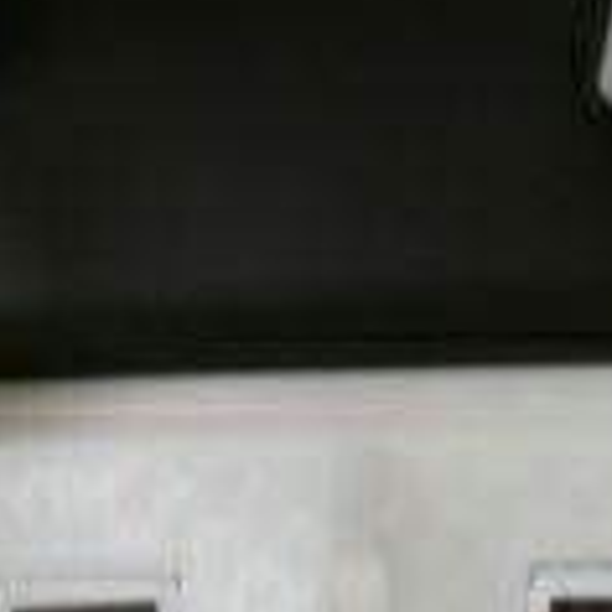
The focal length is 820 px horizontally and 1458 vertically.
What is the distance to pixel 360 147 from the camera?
0.385 ft

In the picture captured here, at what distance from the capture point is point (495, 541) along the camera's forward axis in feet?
0.38

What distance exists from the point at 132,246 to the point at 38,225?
0.01 meters

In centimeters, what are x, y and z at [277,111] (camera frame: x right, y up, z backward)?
(-0.4, 1.6, -11.6)

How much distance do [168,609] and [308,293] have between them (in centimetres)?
3.2

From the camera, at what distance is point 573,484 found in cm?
11.4

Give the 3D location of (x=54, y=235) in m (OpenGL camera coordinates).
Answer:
(-0.036, 0.006, -0.117)

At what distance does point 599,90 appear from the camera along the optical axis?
118 mm

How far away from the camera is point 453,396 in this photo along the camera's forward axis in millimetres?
118

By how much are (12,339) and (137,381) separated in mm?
18

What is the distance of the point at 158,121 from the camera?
4.53 inches

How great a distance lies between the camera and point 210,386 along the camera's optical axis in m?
0.12

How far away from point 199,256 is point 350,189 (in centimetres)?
2.3

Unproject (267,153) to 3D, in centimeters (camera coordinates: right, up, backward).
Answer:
(-0.6, 1.2, -11.7)

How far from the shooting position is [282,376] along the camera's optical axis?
12.2 centimetres

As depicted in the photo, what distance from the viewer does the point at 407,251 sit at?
0.12 metres

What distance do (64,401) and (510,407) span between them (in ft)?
0.21

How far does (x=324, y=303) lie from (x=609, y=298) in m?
0.04
